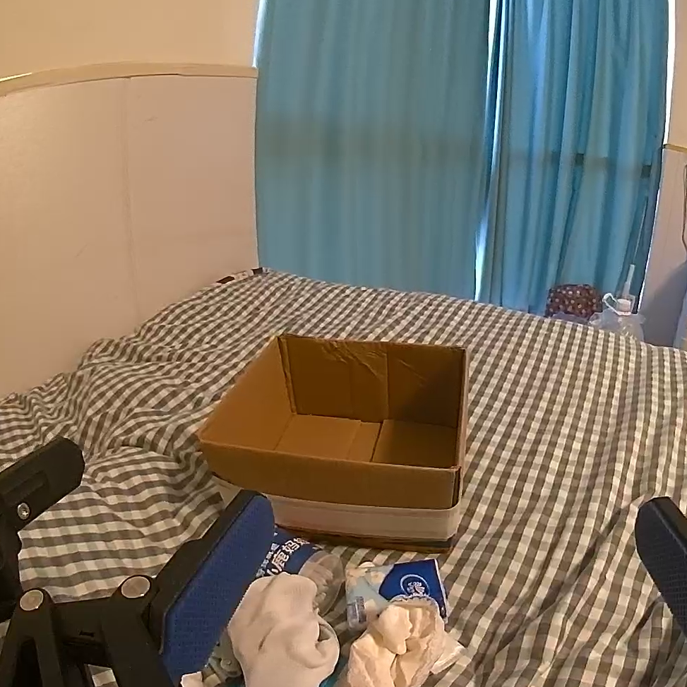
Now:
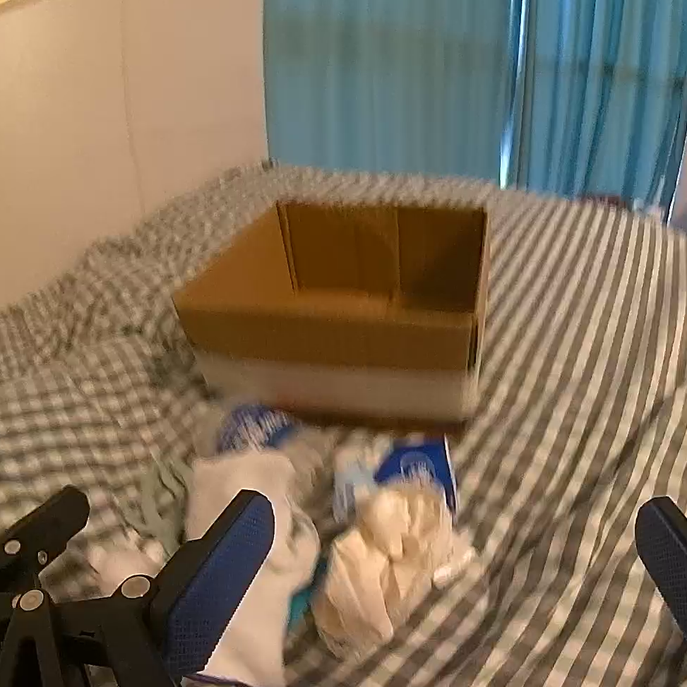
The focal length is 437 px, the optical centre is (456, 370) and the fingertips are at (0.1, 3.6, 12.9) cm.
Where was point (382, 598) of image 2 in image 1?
[392, 684]
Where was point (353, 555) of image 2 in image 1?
[368, 653]
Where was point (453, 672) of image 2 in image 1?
out of view
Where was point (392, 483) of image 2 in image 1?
[395, 599]
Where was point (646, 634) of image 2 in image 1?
out of view
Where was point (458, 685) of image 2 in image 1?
out of view
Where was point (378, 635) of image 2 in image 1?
out of view
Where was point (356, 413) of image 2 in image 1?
[358, 536]
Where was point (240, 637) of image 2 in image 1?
out of view
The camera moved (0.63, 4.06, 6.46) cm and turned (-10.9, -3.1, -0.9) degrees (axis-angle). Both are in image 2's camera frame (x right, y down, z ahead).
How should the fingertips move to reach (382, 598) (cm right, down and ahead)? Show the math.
Same point in image 1: (392, 684)
Lens distortion: too large to triangulate
Estimated depth ≈ 19.2 cm
Right of the camera ≈ -3.7 cm
Down from the camera ≈ 11.3 cm
Offset = (right, down, depth) - fingertips = (-3.7, 11.3, 19.2) - (0.1, 3.6, 12.9) = (-3.8, 7.7, 6.3) cm
Between the fingers? no
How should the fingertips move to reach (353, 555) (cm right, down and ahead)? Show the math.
Same point in image 1: (368, 653)
Lens distortion: too large to triangulate
Estimated depth ≈ 20.3 cm
Right of the camera ≈ -5.2 cm
Down from the camera ≈ 9.4 cm
Offset = (right, down, depth) - fingertips = (-5.2, 9.4, 20.3) - (0.1, 3.6, 12.9) = (-5.3, 5.8, 7.4) cm
Between the fingers? no
